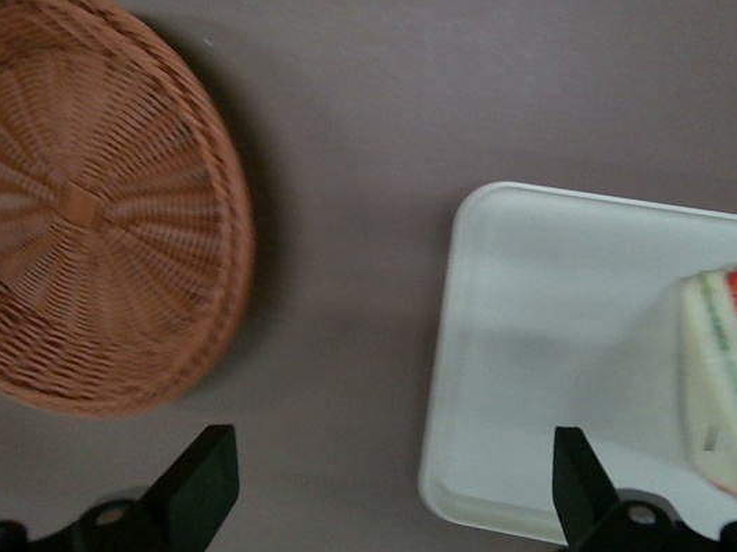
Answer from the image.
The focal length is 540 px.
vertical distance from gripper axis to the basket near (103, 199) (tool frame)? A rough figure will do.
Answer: 2in up
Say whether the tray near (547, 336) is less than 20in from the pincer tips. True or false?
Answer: true
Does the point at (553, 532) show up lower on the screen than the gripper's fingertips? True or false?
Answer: true
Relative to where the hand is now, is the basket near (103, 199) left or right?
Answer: left
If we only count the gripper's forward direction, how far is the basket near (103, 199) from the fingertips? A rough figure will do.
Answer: 9in
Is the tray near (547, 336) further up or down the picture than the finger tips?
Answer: up
